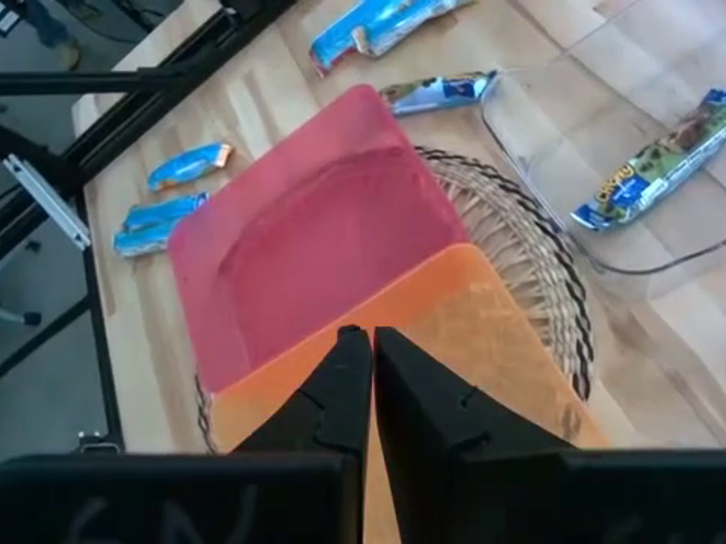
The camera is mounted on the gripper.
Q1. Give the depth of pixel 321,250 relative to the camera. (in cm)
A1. 48.5 cm

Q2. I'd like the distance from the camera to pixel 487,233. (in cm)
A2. 41.6 cm

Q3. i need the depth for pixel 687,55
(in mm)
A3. 396 mm

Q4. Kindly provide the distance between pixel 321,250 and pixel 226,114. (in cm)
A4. 25.9 cm

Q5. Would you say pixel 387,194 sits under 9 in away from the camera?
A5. nope

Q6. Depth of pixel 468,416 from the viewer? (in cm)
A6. 6.8 cm

